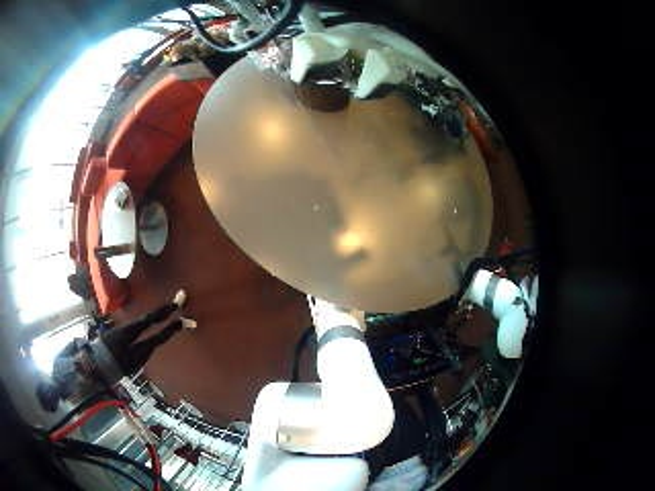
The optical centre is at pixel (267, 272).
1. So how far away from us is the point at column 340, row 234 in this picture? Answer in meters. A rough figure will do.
0.27
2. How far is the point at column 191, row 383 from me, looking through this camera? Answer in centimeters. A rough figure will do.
192
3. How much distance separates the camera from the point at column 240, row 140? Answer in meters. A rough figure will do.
0.27
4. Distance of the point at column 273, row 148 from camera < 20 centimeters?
No.
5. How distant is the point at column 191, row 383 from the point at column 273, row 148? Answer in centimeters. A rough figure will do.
287
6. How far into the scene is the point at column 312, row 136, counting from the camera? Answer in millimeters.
232
